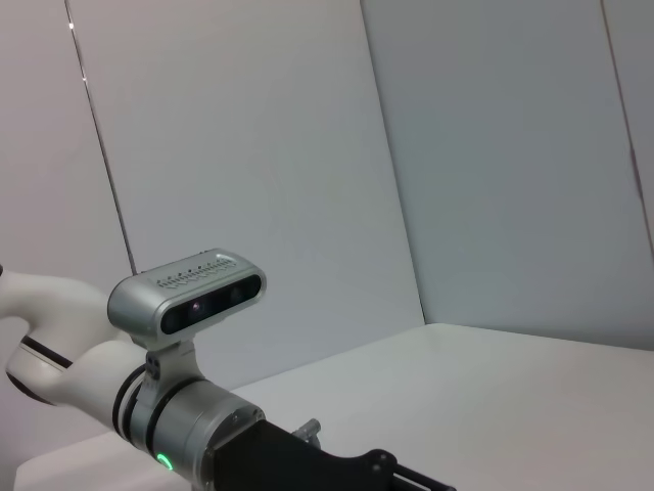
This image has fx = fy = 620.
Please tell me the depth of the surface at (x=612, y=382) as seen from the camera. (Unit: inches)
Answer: 22.5 in
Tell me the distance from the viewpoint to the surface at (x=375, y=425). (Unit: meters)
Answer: 0.585 m
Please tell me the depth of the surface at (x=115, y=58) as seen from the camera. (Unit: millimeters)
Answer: 763 mm
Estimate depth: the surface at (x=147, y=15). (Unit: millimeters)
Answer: 782 mm
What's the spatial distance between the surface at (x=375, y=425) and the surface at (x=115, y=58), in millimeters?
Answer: 533 mm
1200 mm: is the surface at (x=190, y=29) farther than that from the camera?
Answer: no
